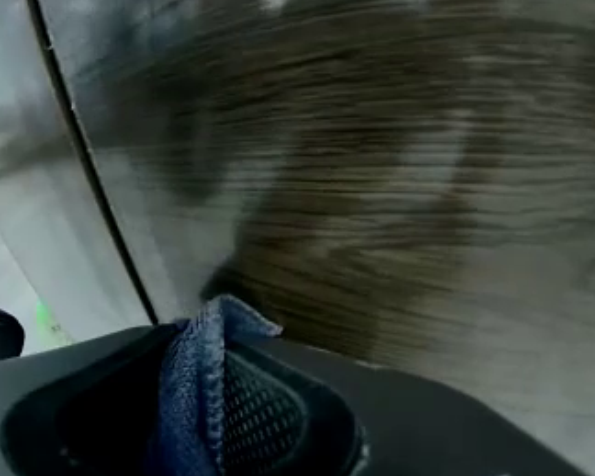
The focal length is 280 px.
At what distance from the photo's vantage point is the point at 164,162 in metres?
0.086

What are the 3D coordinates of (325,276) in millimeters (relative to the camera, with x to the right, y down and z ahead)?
(9, 12, 92)

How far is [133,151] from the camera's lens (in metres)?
0.087

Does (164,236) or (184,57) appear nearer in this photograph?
(184,57)

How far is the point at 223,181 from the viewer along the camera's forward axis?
8.3cm

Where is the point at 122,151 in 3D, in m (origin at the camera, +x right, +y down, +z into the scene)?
(-0.066, -0.033, 0.089)

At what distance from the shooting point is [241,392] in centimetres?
8.2

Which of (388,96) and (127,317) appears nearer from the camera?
(388,96)

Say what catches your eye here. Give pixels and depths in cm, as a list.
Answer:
- crumpled blue woven cloth (191, 410): 7.9 cm

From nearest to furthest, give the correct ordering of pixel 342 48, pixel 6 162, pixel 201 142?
1. pixel 342 48
2. pixel 201 142
3. pixel 6 162

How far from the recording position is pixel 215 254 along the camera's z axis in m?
0.104

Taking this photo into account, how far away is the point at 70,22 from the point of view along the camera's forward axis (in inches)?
2.31

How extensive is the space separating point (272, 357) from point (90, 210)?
0.121m

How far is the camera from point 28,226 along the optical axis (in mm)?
187

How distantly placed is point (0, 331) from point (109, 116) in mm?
105

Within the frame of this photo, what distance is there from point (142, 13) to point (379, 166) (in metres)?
0.077

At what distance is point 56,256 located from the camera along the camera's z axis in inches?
7.44

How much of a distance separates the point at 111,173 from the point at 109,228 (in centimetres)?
4.0
